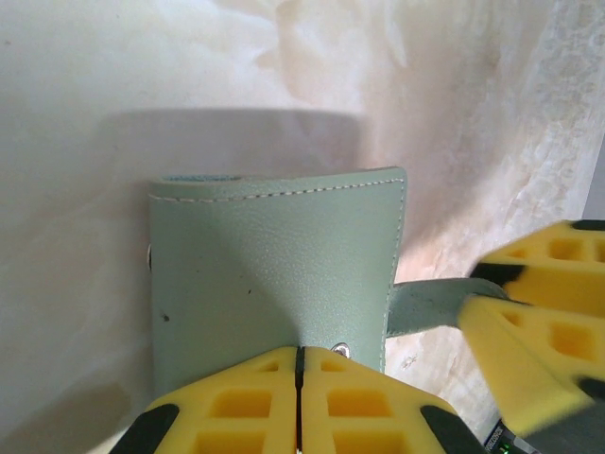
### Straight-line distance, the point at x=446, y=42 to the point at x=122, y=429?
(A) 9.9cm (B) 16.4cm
(B)

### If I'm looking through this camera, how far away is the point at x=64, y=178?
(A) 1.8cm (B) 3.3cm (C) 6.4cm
(C)

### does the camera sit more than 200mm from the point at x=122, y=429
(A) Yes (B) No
(B)

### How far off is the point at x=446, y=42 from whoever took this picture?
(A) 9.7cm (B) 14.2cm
(B)

